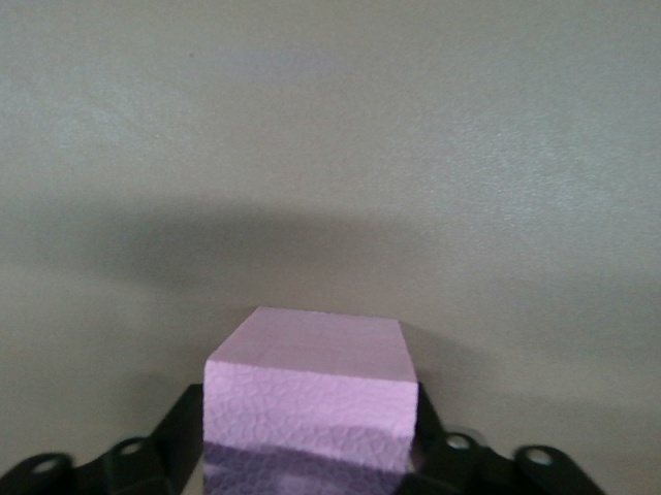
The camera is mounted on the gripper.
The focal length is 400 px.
Question: From the camera, how far is point column 259, row 87?
Answer: approximately 6 in

Question: Can you tell how far point column 53, row 151 is from the camera?
Answer: approximately 7 in

Question: From the camera's point of view, which is nearer: point column 217, row 290 or point column 521, row 471?
Answer: point column 521, row 471

Question: Say the depth of point column 584, row 272.
Answer: approximately 6 in

Question: distance from camera to point column 103, row 226?
Answer: approximately 7 in

Question: At what distance from the camera does point column 177, row 254 appear?
Answer: approximately 7 in

